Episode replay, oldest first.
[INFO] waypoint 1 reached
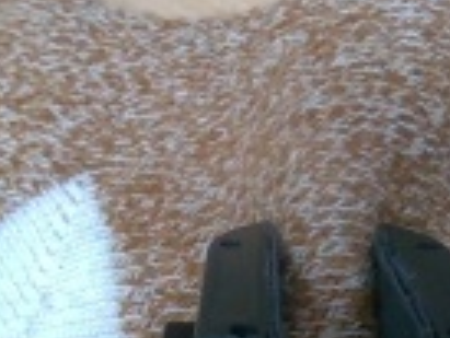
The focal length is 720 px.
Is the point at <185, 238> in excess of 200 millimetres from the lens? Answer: No
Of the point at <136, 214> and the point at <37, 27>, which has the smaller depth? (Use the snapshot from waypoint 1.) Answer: point at <136, 214>
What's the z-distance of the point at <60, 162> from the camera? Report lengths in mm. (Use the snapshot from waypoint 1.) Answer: 121
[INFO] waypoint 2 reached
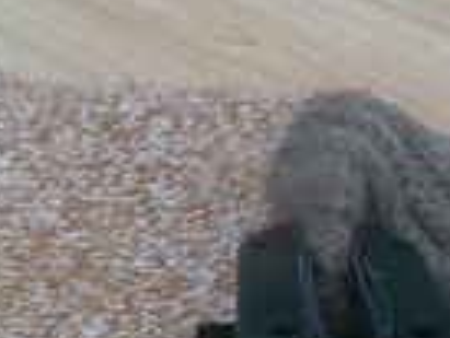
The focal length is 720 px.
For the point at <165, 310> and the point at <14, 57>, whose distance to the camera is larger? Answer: point at <14, 57>
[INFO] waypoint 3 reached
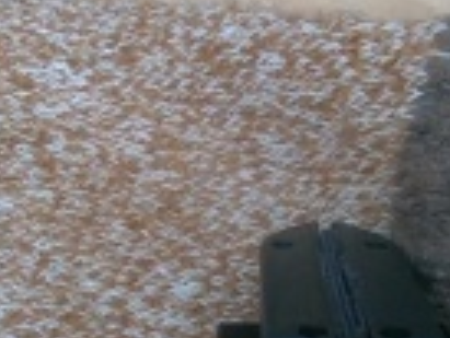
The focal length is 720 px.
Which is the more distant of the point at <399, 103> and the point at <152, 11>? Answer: point at <152, 11>
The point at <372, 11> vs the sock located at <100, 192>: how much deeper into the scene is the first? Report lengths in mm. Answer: 37
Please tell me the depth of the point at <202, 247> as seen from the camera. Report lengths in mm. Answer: 114
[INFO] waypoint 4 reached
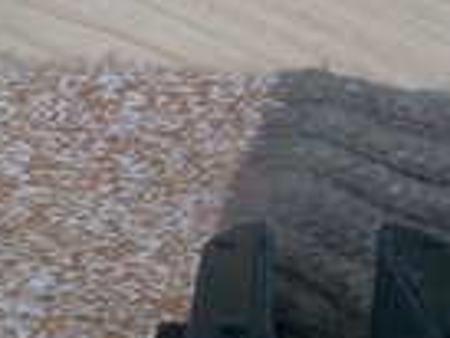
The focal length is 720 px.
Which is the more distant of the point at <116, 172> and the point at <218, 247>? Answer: point at <116, 172>
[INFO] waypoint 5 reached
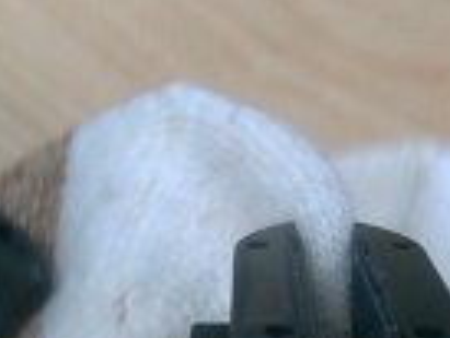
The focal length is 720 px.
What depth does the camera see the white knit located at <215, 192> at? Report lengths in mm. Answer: 101
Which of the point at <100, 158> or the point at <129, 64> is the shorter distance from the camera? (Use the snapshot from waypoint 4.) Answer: point at <100, 158>
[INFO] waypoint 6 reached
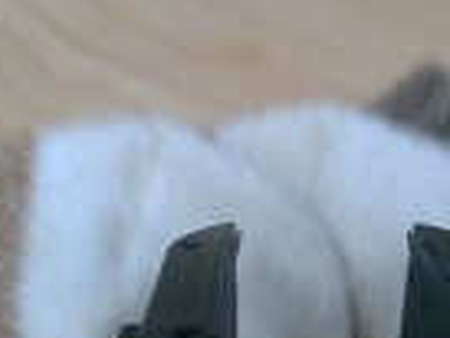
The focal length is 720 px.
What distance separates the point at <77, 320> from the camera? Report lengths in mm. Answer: 107
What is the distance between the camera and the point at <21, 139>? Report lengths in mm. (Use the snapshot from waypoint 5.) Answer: 248
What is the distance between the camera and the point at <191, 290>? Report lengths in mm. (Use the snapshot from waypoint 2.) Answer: 159
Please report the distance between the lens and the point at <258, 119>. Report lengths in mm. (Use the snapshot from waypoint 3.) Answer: 132
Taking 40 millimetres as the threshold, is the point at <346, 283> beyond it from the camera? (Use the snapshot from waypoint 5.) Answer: Yes
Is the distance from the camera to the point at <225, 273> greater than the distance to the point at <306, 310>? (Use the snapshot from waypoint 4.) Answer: No
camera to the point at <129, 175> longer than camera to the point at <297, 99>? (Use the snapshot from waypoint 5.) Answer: No
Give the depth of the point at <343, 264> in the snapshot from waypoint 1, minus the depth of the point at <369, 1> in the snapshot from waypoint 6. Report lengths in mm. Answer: -157
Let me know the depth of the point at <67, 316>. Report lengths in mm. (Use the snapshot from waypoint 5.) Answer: 121
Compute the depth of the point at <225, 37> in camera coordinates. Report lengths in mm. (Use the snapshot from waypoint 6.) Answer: 246
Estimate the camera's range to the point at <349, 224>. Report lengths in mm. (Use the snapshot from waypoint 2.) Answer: 114
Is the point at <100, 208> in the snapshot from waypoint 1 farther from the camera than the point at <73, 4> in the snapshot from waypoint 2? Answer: No
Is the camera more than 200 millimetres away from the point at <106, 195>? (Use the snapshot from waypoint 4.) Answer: No
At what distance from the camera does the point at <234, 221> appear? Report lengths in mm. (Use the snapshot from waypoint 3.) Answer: 118
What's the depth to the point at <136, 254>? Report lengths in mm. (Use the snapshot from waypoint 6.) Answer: 111
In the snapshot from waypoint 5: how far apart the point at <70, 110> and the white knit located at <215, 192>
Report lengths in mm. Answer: 166
